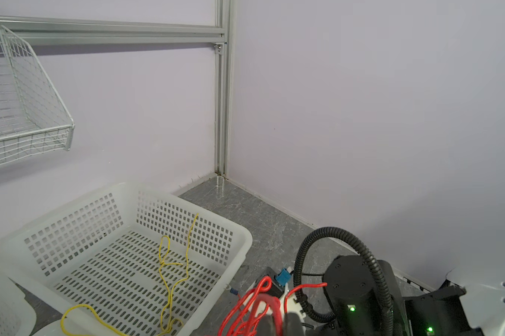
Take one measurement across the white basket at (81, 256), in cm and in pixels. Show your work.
Physical span ≈ 27.7 cm
Opposite edges: (74, 319), (158, 192)
Span in the image = √((158 - 74)² + (319 - 192)²) = 152 px
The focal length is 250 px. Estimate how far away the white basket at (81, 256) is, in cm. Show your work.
Distance = focal length · physical span / span in the image = 250 · 27.7 / 152 = 45.6 cm
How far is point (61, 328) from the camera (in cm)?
31.4
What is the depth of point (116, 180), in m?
0.60
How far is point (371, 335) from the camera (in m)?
0.26
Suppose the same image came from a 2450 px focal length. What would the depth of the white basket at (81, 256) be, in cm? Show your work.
Distance = focal length · physical span / span in the image = 2450 · 27.7 / 152 = 446.5 cm
